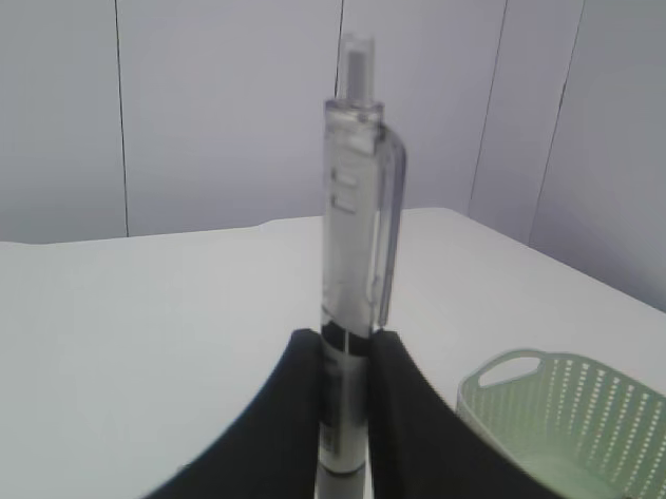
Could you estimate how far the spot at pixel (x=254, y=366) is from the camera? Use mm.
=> ~526 millimeters
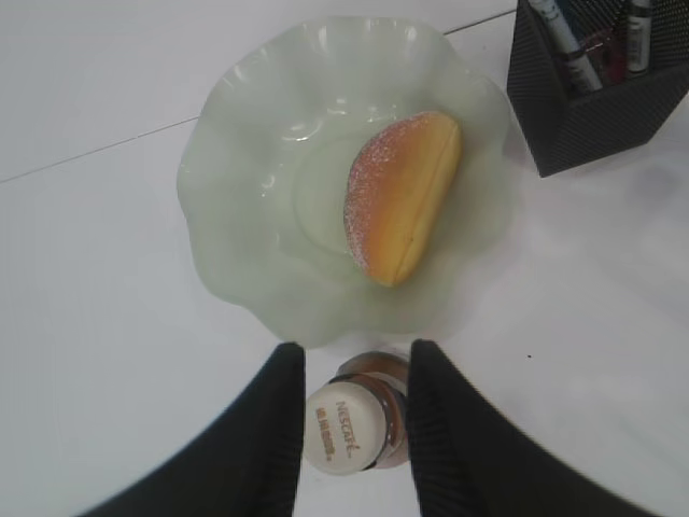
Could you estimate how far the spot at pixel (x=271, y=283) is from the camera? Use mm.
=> ~352 millimeters
